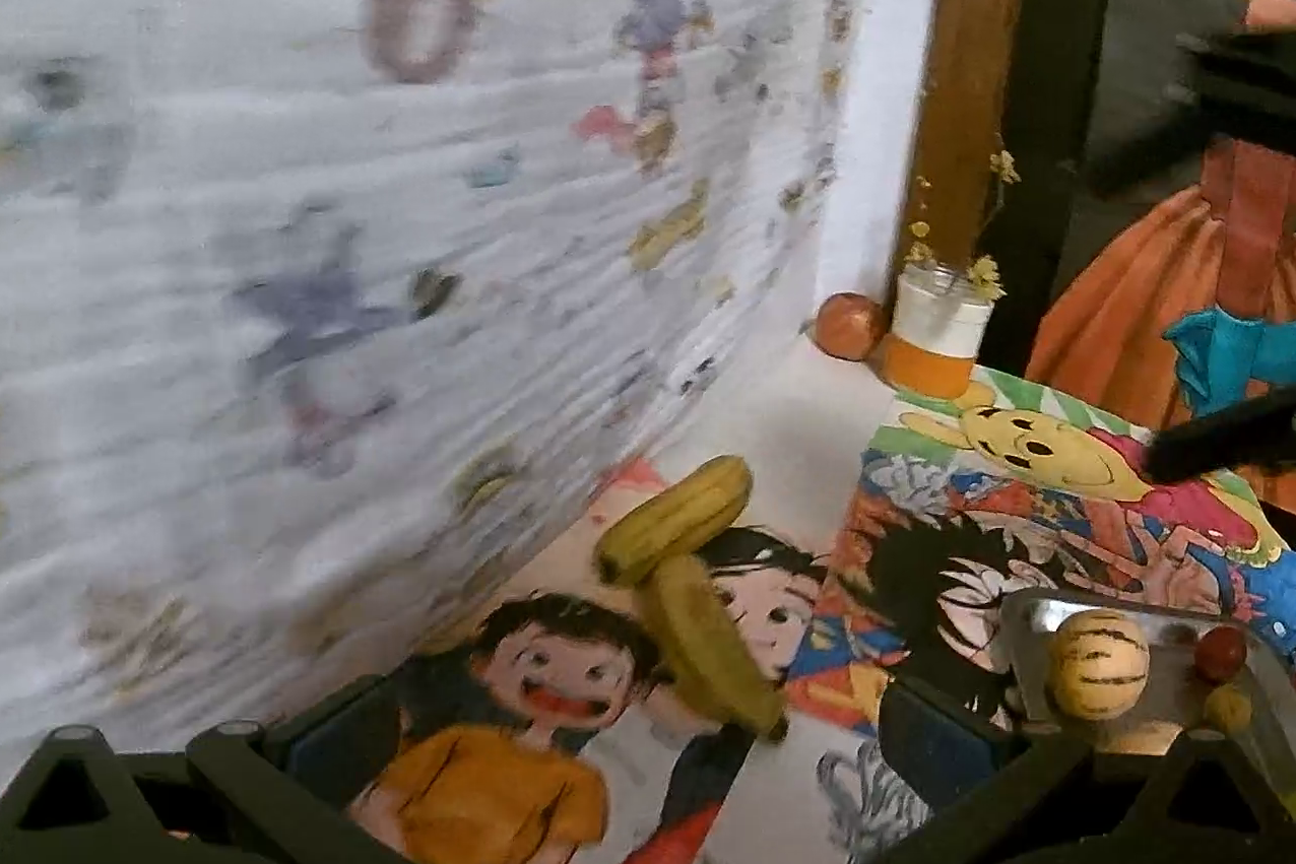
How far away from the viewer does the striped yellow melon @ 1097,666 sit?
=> 27.9 cm.
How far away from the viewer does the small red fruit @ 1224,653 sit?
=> 31.4 cm.
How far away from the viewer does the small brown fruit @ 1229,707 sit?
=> 28.0 cm.
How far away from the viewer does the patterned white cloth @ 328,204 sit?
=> 15.9 cm.
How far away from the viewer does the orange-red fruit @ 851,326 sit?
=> 64.1 cm.
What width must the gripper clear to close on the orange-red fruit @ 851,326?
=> Maybe 6.3 cm.
